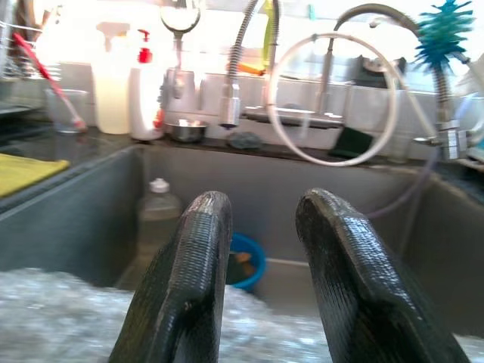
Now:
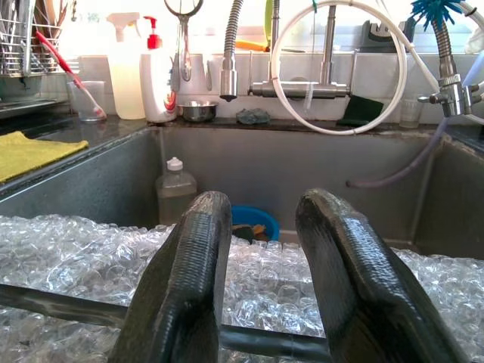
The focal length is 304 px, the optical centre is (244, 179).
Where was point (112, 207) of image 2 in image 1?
[88, 233]
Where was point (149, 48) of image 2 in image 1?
[139, 61]
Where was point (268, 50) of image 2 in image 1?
[262, 74]
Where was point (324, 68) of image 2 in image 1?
[319, 98]
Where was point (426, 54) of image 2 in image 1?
[416, 93]
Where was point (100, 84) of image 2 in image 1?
[82, 93]
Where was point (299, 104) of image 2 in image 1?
[292, 132]
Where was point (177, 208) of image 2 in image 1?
[158, 233]
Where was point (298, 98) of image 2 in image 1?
[292, 126]
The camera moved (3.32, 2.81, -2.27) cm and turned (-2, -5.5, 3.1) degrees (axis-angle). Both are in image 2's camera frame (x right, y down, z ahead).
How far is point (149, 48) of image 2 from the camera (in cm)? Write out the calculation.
In image 1: (139, 61)
Lens distortion: small
With the camera's turn undone = (139, 61) rotated by (2, 5.5, -3.1) degrees = (163, 57)
Parallax in x = 163 - 149 = 14 px
Pixels from centre = 163 - 244 = -81 px
Depth = (focal length * move right - pixels from centre * move ahead) / parallax = (304 * 3.32 - (-81) * (-2.27)) / 14 = (1009.28 - 183.87) / 14 = 825.41 / 14 = 59.0 cm
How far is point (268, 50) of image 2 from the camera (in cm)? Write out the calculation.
In image 1: (262, 74)
Lens distortion: small
With the camera's turn undone = (262, 74) rotated by (2, 5.5, -3.1) degrees = (286, 59)
Parallax in x = 286 - 268 = 18 px
Pixels from centre = 286 - 244 = 42 px
Depth = (focal length * move right - pixels from centre * move ahead) / parallax = (304 * 3.32 - 42 * (-2.27)) / 18 = (1009.28 - (-95.34)) / 18 = 1104.62 / 18 = 61.4 cm
